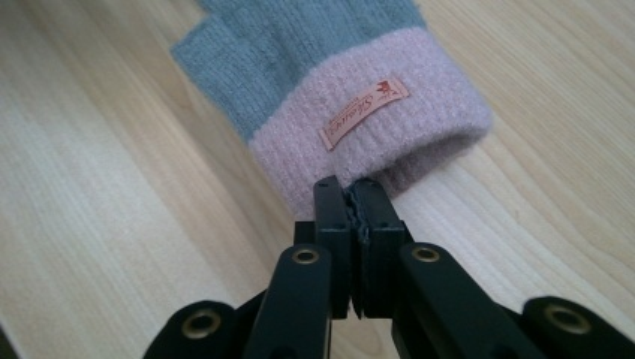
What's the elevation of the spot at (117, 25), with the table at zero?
around 0 millimeters

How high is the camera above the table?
around 161 millimeters

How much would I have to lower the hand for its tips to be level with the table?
around 53 millimeters

